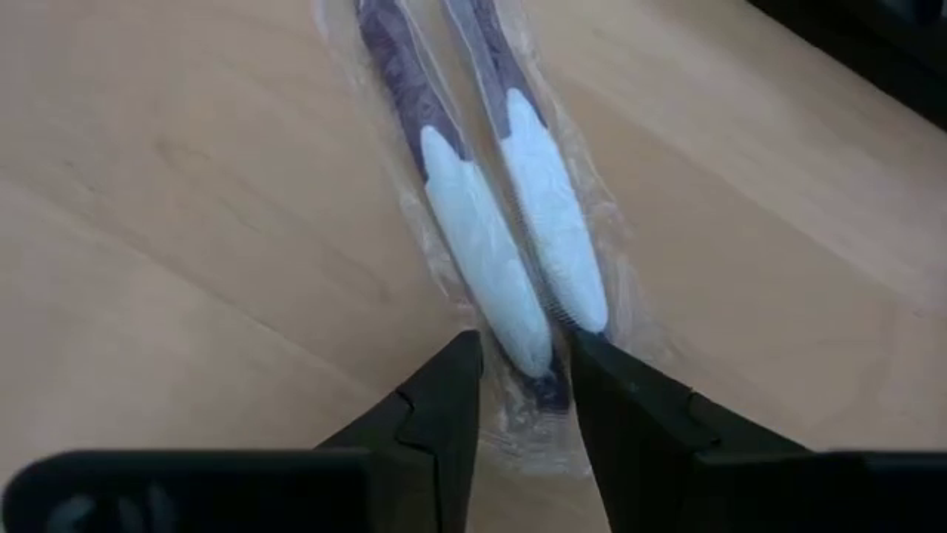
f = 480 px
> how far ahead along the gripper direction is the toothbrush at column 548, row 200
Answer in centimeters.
0.8 cm
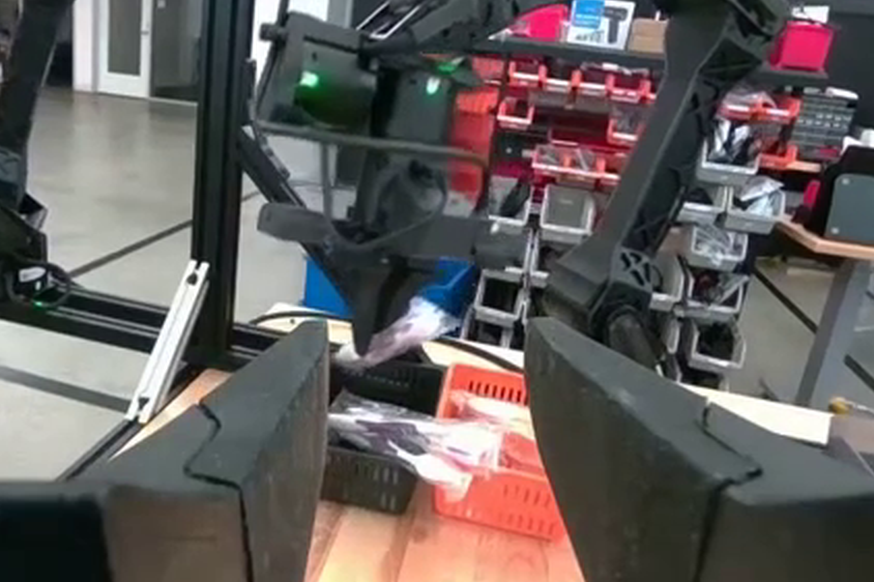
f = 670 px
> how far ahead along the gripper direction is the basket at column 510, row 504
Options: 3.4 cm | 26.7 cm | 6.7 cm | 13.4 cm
26.7 cm
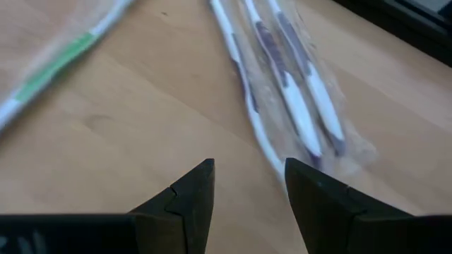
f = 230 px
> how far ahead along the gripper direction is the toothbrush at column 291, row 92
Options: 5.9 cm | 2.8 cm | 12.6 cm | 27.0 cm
5.9 cm
